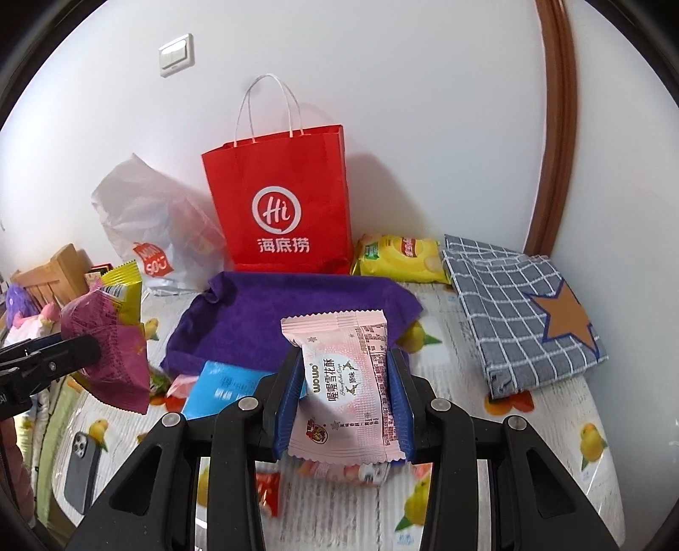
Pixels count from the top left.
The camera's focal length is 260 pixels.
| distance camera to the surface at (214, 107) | 379 mm |
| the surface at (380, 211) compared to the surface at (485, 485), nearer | the surface at (485, 485) |
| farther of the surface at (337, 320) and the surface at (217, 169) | the surface at (217, 169) |
